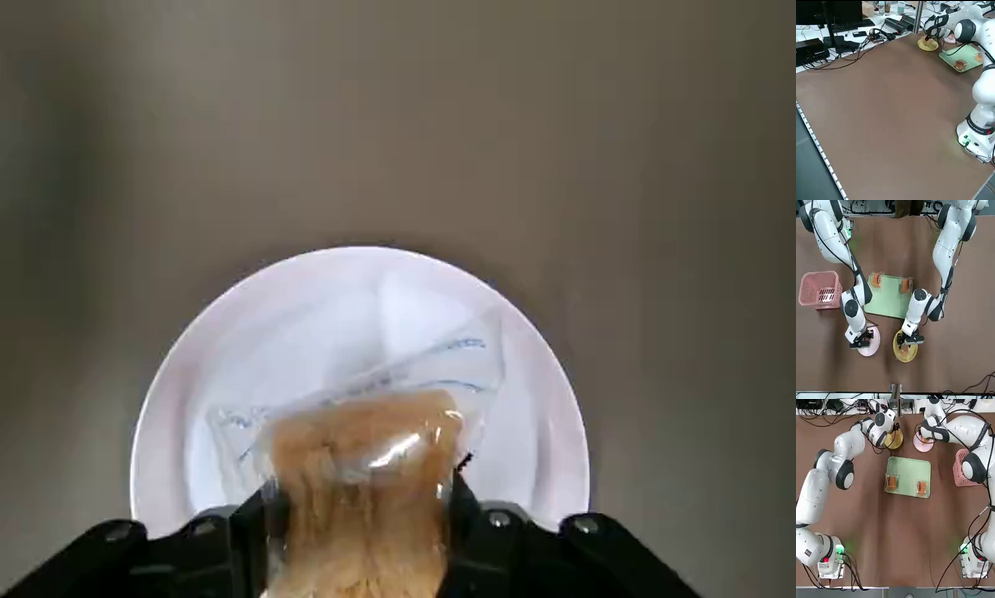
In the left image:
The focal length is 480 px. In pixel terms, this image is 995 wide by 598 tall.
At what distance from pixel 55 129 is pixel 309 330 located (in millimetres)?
153

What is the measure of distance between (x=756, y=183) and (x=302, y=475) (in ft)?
0.808

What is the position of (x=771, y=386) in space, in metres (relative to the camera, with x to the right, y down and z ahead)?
(0.172, 0.039, 0.221)

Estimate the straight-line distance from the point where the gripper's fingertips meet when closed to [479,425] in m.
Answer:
0.068

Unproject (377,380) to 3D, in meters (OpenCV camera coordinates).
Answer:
(-0.010, 0.034, 0.208)

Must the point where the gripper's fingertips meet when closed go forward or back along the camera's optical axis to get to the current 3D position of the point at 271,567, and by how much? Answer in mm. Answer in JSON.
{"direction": "back", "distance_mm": 43}

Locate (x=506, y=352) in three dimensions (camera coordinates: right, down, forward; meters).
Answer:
(0.046, 0.022, 0.208)

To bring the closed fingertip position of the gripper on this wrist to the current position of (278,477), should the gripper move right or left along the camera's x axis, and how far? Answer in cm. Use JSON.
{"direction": "left", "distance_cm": 2.0}

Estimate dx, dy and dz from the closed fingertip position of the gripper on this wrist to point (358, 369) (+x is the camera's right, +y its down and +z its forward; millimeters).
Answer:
(-10, -25, 57)

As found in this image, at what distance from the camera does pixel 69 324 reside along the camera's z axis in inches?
8.49

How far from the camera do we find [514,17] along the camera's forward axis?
0.765 ft

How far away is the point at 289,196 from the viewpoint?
0.223m

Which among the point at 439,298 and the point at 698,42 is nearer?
the point at 439,298

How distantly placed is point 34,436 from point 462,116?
0.242 m

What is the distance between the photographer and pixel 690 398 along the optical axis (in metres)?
0.219

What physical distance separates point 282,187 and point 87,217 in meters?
0.091

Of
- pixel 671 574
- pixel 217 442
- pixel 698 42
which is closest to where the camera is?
pixel 671 574

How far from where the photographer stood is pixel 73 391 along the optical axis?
8.39 inches

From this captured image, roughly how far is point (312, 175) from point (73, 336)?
130 mm

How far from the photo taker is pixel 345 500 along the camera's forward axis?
0.347ft

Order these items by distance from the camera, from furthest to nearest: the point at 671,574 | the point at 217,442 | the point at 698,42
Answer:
the point at 698,42 → the point at 217,442 → the point at 671,574

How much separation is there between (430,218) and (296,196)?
0.063 meters

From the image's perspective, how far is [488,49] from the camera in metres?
0.232

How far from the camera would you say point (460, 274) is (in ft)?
0.680

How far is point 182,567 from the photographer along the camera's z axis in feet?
0.312

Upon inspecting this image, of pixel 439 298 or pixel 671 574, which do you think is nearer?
pixel 671 574

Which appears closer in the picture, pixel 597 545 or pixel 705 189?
pixel 597 545
